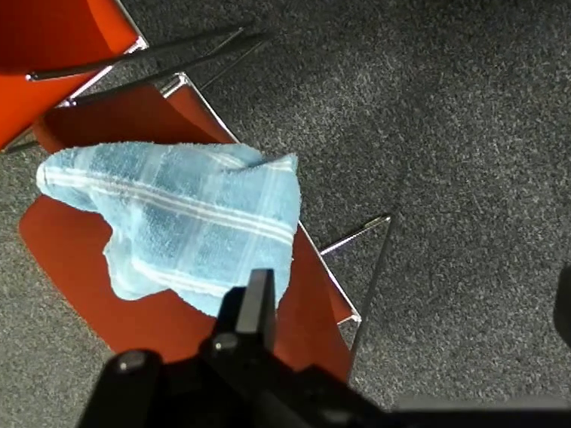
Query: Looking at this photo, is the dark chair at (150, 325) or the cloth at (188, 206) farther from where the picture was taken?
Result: The dark chair is farther.
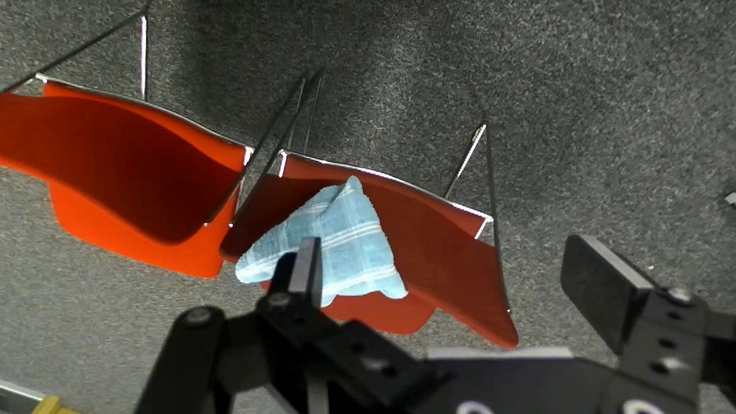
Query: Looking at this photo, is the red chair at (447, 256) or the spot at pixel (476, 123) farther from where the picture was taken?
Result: The spot at pixel (476, 123) is farther.
